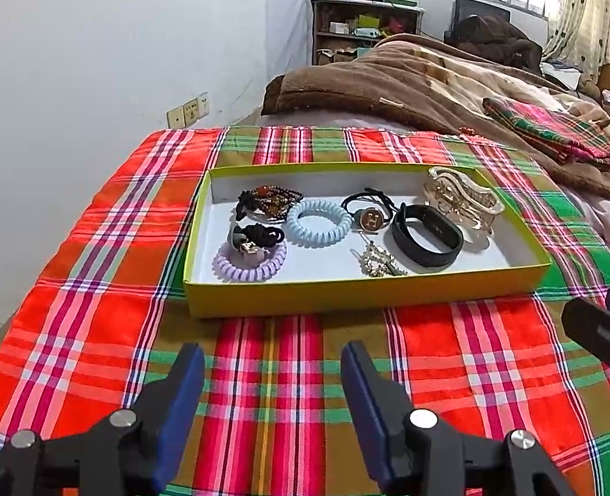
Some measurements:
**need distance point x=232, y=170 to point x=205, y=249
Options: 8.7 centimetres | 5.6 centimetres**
8.7 centimetres

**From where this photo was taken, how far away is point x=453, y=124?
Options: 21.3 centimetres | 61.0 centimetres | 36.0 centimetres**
61.0 centimetres

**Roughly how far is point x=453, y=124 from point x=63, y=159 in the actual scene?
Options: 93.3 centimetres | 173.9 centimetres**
93.3 centimetres

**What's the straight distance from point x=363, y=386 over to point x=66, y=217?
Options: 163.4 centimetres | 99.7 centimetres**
99.7 centimetres

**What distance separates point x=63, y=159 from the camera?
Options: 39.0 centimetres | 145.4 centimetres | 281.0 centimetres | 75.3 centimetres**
75.3 centimetres

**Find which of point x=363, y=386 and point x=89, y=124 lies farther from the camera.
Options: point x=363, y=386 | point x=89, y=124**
point x=89, y=124

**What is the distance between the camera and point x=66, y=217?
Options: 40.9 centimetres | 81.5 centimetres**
81.5 centimetres

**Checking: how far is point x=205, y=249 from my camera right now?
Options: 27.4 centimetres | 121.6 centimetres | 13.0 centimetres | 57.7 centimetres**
27.4 centimetres

